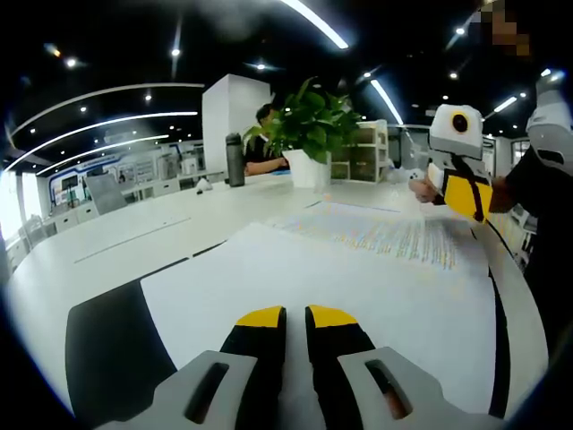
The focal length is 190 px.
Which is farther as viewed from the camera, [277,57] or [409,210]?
[277,57]

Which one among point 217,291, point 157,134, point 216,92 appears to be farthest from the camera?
point 157,134

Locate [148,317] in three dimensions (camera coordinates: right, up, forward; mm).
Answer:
(-115, -79, 102)

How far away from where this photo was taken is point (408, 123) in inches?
169.69

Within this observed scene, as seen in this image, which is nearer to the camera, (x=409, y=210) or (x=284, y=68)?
(x=409, y=210)

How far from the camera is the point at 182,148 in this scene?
4741 mm

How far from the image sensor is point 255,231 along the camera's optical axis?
0.880ft

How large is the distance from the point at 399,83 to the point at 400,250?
466.9cm

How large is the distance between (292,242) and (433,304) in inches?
6.65

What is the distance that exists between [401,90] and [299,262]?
16.377 ft

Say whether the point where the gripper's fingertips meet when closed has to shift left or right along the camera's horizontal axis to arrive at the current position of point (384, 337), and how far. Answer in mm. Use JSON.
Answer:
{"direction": "right", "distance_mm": 58}

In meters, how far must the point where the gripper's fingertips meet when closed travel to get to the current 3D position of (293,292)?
0.019

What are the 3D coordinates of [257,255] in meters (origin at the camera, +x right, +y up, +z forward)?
(-0.038, -0.040, 0.201)

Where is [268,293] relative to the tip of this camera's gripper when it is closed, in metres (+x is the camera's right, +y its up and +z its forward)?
(-0.017, -0.009, 0.017)

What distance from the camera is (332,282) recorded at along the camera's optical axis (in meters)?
0.150

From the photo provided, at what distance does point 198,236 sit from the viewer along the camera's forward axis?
265 millimetres

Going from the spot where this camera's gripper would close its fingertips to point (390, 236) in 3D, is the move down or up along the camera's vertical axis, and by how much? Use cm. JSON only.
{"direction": "up", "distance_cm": 2.7}

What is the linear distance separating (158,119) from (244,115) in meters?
3.174

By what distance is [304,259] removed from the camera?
0.189 m

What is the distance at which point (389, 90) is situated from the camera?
3.277 meters

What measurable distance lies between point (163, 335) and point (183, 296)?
0.154ft

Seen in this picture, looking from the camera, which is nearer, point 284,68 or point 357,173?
point 357,173

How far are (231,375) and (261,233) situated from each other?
0.726ft

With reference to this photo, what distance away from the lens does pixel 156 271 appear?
0.548ft

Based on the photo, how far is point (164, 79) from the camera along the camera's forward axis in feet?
7.272

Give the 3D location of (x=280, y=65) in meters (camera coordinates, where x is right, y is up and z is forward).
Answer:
(-0.233, 2.943, 2.784)

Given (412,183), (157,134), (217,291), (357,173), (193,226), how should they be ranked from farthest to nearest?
(157,134), (357,173), (193,226), (412,183), (217,291)
